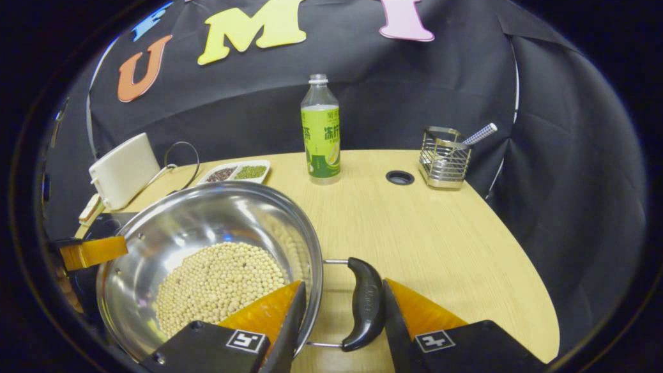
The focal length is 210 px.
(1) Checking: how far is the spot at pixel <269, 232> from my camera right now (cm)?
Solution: The depth is 20.7 cm.
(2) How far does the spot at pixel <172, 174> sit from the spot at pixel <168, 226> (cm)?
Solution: I get 38.3 cm.
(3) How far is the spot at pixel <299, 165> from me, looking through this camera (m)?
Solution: 0.440 m from the camera.
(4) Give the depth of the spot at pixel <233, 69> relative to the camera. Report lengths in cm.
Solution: Depth: 47.7 cm.
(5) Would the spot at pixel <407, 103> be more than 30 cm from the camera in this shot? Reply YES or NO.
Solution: YES.
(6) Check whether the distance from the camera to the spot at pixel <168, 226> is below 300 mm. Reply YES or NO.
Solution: YES.
